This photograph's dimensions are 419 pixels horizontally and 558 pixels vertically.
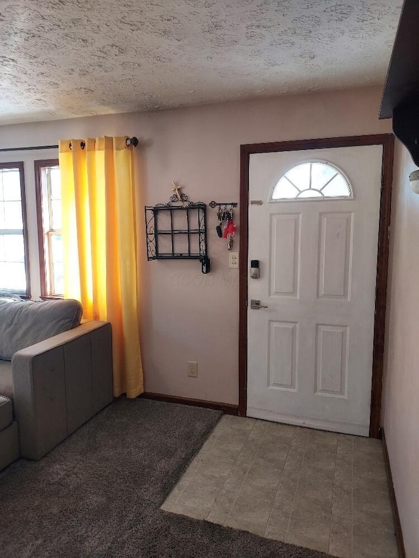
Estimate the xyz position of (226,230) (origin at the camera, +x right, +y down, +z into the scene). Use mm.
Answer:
(122, -353, 2859)

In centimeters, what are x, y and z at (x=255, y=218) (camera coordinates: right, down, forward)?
(33, -43, 281)

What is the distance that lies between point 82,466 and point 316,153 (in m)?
2.48

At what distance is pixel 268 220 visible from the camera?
9.11 ft

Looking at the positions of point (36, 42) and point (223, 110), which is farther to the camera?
point (223, 110)

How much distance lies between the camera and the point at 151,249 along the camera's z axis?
314 centimetres

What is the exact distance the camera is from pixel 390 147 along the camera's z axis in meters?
2.47

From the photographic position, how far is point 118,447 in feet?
8.40

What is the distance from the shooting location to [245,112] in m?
2.77

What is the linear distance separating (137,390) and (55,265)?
136 centimetres

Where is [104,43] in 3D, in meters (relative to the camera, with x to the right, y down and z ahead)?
(-0.50, -1.13, 1.88)

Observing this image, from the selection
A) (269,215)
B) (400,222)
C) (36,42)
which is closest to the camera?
(36,42)

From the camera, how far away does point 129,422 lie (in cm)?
288

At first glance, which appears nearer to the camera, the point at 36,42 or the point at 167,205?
the point at 36,42

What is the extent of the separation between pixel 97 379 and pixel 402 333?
7.01ft

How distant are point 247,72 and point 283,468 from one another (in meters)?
2.36

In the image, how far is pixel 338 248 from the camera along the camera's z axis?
2.64 metres

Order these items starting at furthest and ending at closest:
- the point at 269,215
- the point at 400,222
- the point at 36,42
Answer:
the point at 269,215 → the point at 400,222 → the point at 36,42

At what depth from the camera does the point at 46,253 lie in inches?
139

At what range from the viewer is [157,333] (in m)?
3.21

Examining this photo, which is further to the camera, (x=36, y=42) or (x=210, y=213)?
(x=210, y=213)

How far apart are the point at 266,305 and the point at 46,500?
1.79 m

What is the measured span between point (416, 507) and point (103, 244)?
102 inches
